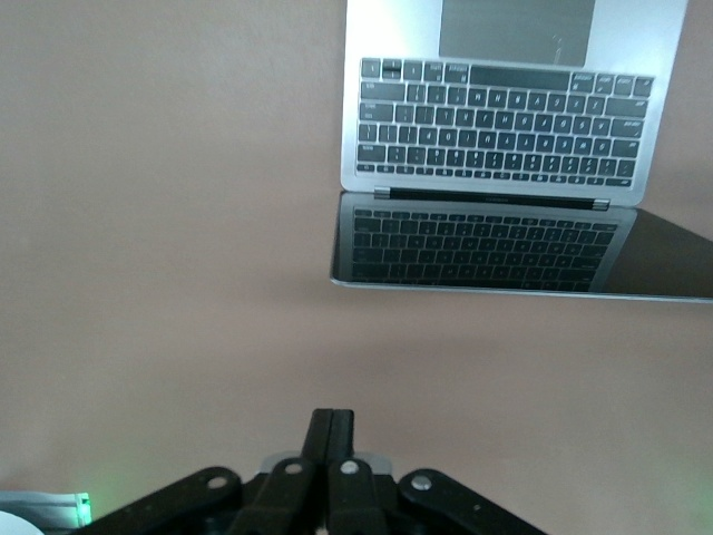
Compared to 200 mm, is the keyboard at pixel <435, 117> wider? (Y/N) N
